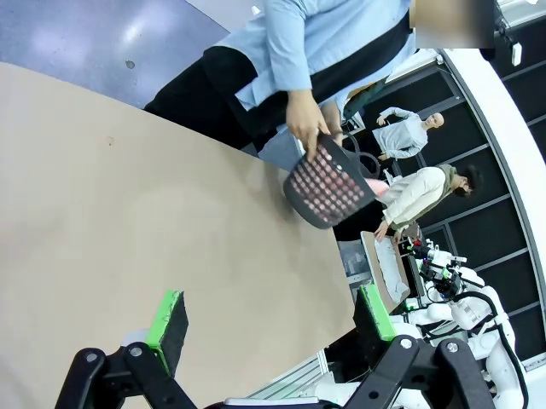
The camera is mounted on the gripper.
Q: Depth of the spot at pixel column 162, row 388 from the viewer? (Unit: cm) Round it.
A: 8 centimetres.
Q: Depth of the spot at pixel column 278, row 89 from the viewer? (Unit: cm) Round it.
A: 70 centimetres.
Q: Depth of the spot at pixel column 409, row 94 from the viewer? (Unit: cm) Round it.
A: 467 centimetres.
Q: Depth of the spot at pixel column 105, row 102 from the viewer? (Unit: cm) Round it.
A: 50 centimetres.
